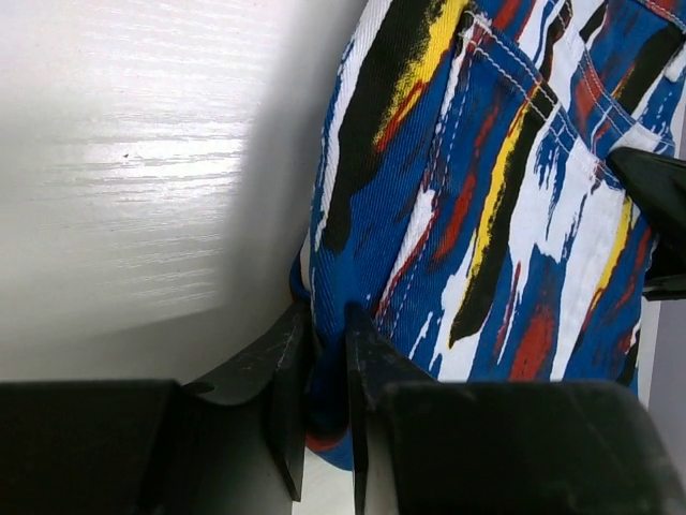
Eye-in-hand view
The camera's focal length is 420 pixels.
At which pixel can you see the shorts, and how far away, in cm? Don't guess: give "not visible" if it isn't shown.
[483, 194], 16.3 centimetres
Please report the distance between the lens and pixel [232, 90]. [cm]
12.3
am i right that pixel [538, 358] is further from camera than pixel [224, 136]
yep
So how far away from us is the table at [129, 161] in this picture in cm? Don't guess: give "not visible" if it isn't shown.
10.8
